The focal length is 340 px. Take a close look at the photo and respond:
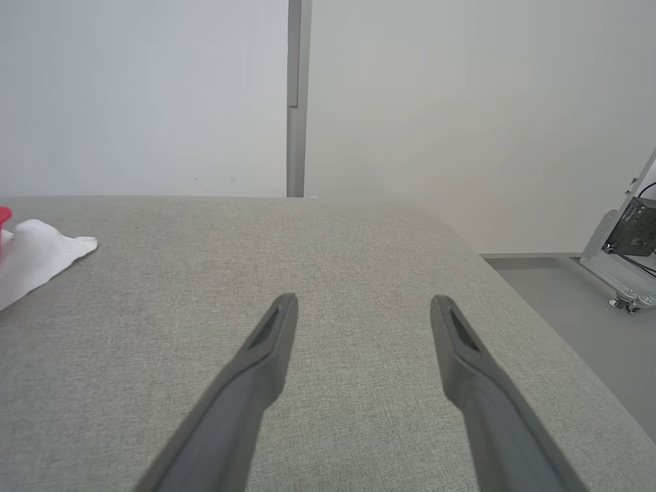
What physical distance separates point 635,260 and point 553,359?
4.626 feet

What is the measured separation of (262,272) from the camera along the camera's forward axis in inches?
12.38

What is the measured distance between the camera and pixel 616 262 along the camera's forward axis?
1.148m

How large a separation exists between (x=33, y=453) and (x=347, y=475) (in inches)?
6.45

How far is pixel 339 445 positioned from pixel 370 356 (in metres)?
0.070

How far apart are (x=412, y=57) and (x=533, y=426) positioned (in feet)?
2.461

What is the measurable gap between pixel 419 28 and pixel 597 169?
640 mm

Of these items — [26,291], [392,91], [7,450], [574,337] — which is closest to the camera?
[7,450]

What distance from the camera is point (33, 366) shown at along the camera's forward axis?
0.213 meters

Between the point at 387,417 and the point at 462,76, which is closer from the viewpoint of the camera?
the point at 387,417

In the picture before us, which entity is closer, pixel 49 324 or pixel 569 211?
pixel 49 324

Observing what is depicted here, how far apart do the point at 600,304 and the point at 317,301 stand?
1111 mm

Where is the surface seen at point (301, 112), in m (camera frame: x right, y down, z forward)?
(-0.050, -0.259, 0.682)

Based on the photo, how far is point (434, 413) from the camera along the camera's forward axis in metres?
0.211

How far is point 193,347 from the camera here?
0.236 metres

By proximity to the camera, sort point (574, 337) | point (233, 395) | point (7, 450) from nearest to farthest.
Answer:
point (233, 395) → point (7, 450) → point (574, 337)

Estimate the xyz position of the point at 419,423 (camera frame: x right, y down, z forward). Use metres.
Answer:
(0.059, 0.114, 0.204)

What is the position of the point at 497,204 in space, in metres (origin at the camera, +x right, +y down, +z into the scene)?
(0.461, -0.114, 0.885)

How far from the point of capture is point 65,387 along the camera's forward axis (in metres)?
0.204

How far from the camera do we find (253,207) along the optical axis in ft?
1.471

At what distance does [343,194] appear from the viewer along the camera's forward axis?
80.9 centimetres

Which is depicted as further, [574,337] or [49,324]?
[574,337]

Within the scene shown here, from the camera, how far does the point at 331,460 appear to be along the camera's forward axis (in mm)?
183
